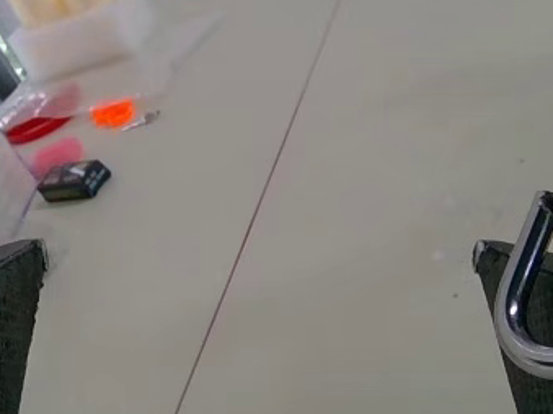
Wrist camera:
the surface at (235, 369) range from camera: 24.7cm.
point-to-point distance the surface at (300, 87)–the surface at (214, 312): 19.2cm.
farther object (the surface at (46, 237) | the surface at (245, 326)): The surface at (46, 237).
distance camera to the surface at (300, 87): 41.8cm.
